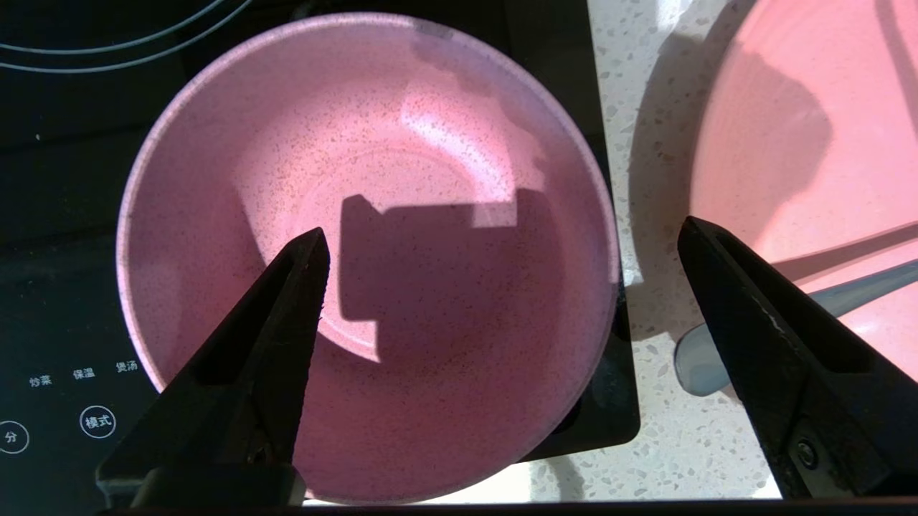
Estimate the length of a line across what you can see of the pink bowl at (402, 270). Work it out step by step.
Actual span ~ 12.3 cm
Edges: (166, 109), (581, 392)
Span in the image = sqrt((581 - 166)**2 + (392 - 109)**2) = 502 px
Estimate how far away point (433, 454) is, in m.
0.132
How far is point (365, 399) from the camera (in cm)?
15.4
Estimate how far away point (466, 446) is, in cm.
13.0
